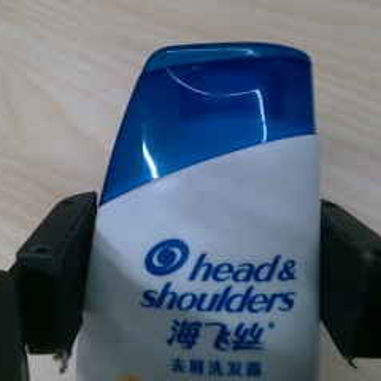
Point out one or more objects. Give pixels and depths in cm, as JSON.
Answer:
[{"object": "shampoo bottle", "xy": [213, 262], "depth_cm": 7.6}]

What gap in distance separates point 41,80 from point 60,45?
0.068ft

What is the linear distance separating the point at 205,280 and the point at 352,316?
31 mm

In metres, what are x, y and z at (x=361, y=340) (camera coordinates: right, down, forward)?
(0.035, 0.031, 0.074)

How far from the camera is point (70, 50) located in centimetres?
16.2

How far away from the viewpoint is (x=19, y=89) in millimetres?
156

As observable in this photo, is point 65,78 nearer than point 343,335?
No

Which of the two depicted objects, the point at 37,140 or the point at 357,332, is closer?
the point at 357,332

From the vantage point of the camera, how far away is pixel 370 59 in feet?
0.54

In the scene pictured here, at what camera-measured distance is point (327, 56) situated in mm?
164

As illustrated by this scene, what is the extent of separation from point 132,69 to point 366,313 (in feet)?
0.44

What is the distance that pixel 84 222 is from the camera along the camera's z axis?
8.2cm

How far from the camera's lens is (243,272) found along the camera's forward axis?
0.08 meters

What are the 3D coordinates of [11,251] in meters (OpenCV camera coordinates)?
(-0.073, 0.025, 0.135)

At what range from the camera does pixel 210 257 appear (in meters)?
0.08

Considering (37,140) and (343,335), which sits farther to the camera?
(37,140)

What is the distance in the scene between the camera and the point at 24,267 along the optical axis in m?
0.06

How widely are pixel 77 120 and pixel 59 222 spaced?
0.09 metres
